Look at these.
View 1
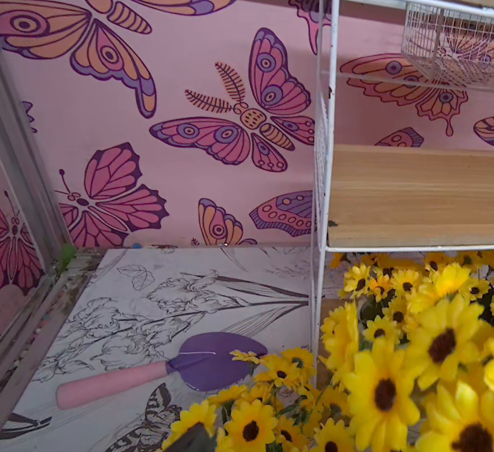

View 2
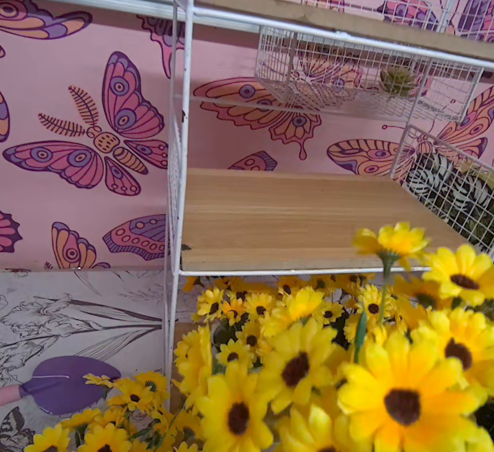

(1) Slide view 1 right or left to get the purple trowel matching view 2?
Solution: Left.
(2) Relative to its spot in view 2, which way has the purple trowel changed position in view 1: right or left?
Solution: Right.
